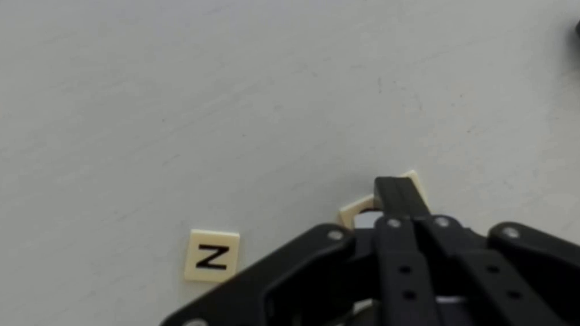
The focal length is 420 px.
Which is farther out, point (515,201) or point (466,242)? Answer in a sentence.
The more distant is point (515,201).
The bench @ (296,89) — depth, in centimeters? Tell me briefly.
Maybe 17.2 centimetres.
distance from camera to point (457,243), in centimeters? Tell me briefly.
11.3 centimetres or so.
